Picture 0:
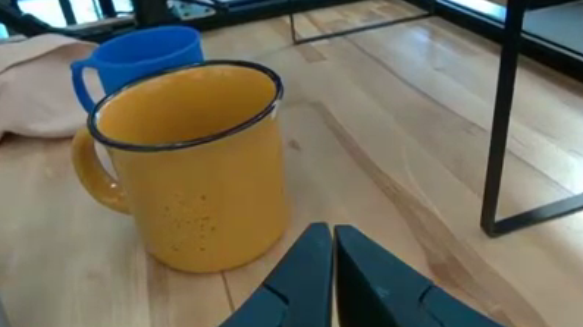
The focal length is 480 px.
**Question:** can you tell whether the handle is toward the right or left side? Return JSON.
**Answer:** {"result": "left"}

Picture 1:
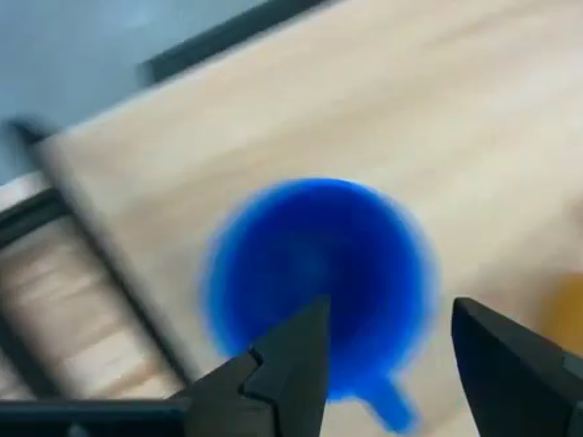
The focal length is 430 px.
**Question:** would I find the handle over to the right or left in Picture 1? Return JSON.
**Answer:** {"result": "right"}

